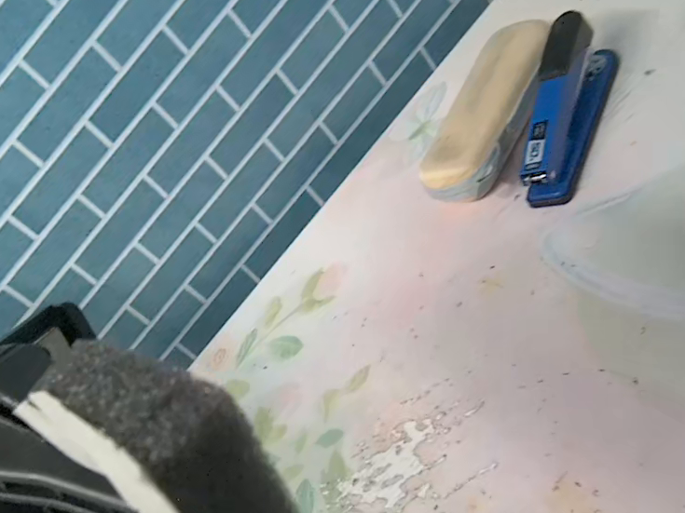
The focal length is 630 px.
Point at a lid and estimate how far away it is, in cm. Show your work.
Pixel: (491, 93)
Edges: (440, 190), (531, 21)
Apparent size = √((531 − 440)² + (190 − 21)²) = 192 px
True size ≈ 16.9 cm
Depth = focal length × true size / apparent size = 630 × 16.9 / 192 = 55.5 cm
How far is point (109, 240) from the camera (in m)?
0.72
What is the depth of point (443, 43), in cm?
78.9
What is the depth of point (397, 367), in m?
0.52
